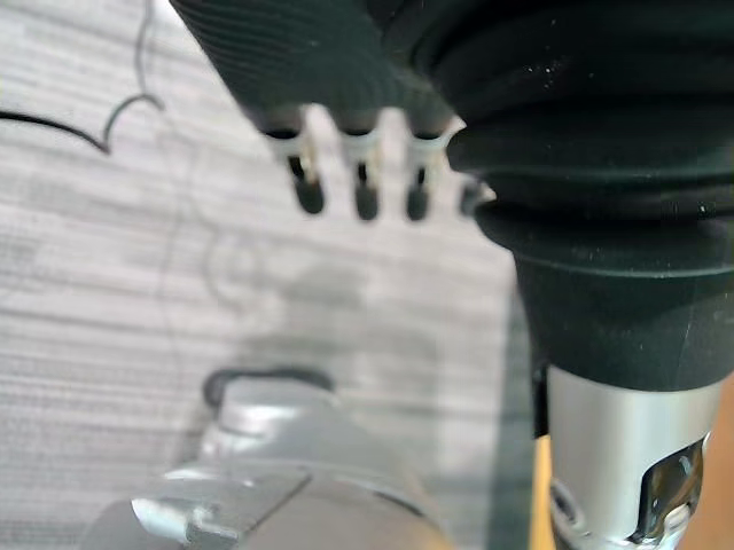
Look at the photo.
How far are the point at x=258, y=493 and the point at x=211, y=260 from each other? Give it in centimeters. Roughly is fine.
43 centimeters.
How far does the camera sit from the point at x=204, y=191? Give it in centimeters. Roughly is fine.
55 centimeters.
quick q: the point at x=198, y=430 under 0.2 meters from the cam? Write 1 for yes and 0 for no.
0
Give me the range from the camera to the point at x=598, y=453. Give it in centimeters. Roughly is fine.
7 centimeters.
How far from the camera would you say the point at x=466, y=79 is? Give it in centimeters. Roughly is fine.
6 centimeters.
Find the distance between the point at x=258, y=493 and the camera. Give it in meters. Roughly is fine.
0.19 meters.
